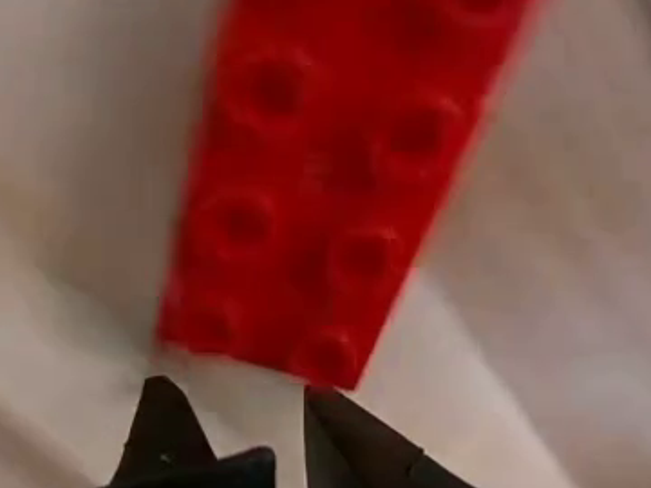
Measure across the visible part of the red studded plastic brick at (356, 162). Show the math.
Physical span ~ 3.5 cm
Endpoints: (203, 121), (449, 187)
Span in the image = sqrt((449 - 203)**2 + (187 - 121)**2) = 255 px
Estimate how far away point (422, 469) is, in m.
0.07
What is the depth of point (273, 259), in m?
0.09
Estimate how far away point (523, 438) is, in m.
0.12
